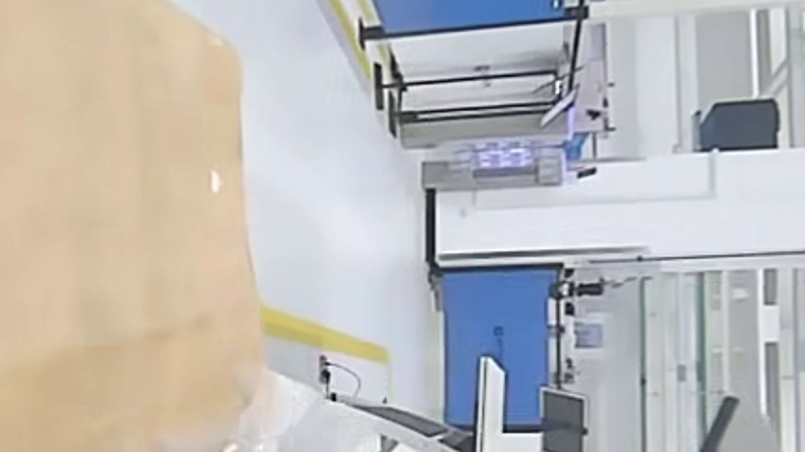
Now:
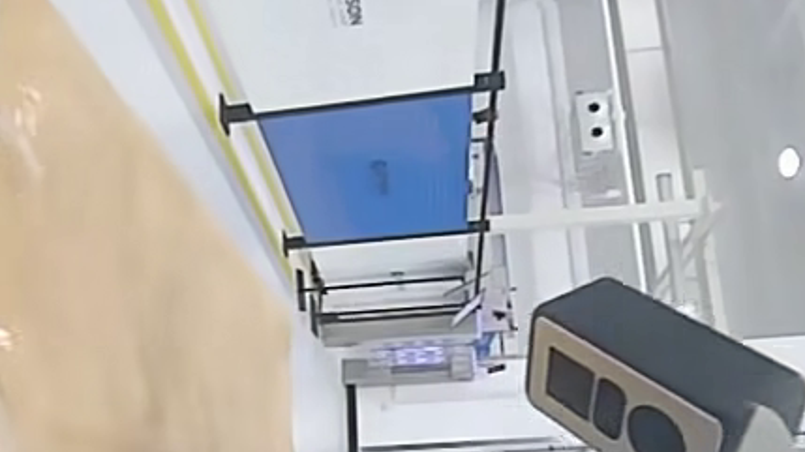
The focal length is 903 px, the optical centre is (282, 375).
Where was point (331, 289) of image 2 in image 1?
[411, 85]
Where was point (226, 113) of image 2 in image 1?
out of view
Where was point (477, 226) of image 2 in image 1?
[574, 13]
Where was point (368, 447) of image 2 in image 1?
[446, 254]
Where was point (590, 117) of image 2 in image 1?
out of view
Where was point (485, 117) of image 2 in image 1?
out of view
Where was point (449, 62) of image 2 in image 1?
out of view
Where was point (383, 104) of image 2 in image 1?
out of view
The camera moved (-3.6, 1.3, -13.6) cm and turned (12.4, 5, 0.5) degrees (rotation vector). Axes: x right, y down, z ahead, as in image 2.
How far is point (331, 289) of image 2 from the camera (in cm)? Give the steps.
Same point in image 1: (411, 85)
Lens distortion: small
With the camera's turn undone = (411, 85) rotated by (-12.4, -5, -0.5) degrees = (326, 290)
Disparity in x = 326 − 331 = -5 px, too small to triangulate
Estimated depth ≈ 553.3 cm
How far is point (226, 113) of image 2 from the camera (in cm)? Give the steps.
Same point in image 1: out of view, so can't triangulate
Estimated depth ≈ 357.9 cm
